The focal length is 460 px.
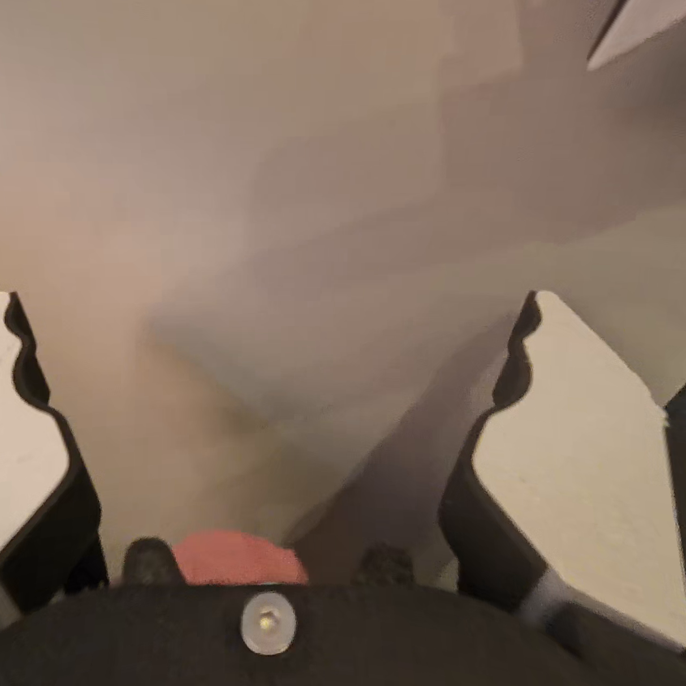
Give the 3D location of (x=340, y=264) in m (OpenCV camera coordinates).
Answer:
(-0.003, -0.027, 0.150)

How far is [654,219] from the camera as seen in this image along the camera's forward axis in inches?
5.69

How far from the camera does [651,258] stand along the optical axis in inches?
5.70

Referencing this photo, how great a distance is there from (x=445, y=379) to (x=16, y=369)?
0.379 ft

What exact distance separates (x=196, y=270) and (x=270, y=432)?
0.06 metres

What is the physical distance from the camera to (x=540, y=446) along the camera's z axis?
0.08 m

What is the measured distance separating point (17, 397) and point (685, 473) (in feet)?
0.36

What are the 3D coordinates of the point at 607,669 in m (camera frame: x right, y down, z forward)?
(0.027, 0.034, 0.057)

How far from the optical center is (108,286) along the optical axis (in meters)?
0.15

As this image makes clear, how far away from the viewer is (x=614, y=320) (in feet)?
0.48

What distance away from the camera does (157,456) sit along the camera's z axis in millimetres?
153

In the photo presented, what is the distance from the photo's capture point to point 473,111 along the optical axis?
0.15m

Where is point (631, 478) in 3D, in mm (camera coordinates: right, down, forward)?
(41, 19, 78)

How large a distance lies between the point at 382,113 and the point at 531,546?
13.2 cm

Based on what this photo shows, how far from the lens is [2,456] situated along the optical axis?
65 millimetres

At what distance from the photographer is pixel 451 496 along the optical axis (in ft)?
0.26

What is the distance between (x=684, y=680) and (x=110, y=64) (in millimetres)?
211
